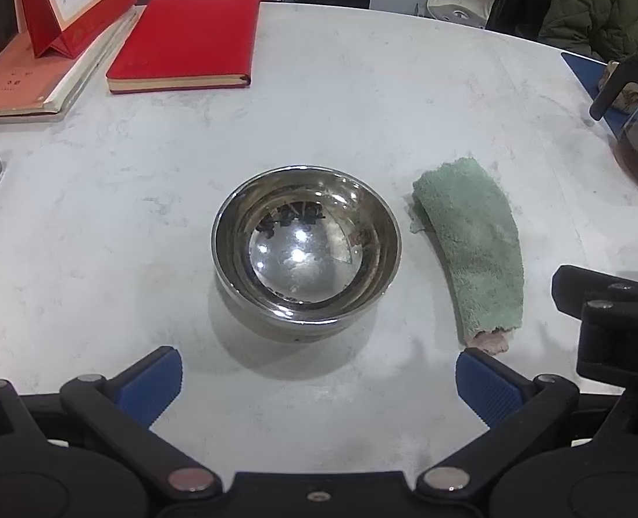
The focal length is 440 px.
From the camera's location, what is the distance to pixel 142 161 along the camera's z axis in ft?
1.288

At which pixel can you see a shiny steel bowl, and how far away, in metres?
(304,247), 0.299 metres

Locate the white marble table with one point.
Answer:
(339,96)

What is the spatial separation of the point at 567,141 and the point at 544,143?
4.4cm

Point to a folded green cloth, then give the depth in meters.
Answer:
(474,252), 0.328 meters

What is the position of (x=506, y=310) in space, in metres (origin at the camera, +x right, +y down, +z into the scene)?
(0.143, 0.040, 0.309)

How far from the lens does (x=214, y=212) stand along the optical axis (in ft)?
1.200

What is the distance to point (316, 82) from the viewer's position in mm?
478

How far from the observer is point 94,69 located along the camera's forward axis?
1.541 ft

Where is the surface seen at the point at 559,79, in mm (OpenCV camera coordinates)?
(370, -277, 555)

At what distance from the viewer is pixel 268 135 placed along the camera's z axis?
1.385ft

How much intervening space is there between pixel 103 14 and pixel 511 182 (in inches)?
21.68

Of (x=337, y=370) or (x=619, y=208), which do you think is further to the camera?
(x=619, y=208)

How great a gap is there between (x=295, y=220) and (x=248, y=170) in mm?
116

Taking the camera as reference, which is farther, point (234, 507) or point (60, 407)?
point (60, 407)

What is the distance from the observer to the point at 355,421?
0.282 m

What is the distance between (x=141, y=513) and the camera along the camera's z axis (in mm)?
50

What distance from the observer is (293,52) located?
1.677 feet

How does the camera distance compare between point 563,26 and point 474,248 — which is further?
point 563,26

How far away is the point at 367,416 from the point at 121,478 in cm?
24.7
